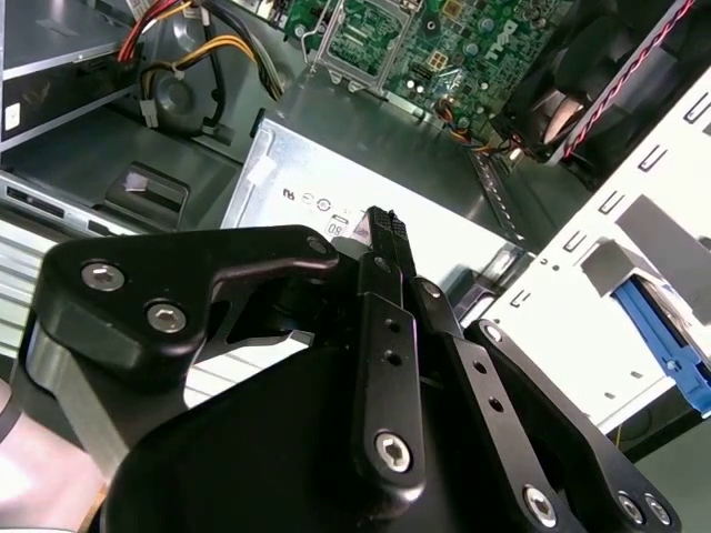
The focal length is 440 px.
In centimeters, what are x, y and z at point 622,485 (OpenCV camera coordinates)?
(4.9, 4.0, 7.9)

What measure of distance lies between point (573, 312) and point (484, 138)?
0.711ft

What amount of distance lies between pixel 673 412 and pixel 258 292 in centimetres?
208.4

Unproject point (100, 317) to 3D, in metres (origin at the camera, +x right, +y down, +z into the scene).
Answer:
(-0.038, 0.008, 0.066)

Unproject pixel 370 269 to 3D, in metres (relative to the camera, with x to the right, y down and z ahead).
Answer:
(0.004, 0.001, 0.120)

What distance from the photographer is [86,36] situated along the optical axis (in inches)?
10.12

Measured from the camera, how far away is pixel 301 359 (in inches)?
3.37

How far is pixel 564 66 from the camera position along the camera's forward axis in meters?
0.216

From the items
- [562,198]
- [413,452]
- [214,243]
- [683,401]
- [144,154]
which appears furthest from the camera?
[683,401]

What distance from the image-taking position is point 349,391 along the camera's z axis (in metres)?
0.076

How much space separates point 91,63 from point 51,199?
0.098 m

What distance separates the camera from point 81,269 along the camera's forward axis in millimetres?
72

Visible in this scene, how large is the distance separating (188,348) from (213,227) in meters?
0.213

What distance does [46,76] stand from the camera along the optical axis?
219mm

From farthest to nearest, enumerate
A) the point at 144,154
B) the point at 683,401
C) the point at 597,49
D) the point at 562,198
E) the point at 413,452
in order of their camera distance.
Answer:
the point at 683,401
the point at 144,154
the point at 562,198
the point at 597,49
the point at 413,452

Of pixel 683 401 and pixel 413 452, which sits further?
pixel 683 401

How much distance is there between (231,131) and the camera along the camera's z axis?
34.4 centimetres

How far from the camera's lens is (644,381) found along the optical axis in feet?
1.583

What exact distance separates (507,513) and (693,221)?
0.409 meters

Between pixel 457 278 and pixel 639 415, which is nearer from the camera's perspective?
pixel 457 278

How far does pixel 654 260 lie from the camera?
0.314 metres

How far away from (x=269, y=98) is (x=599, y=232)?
0.806 feet
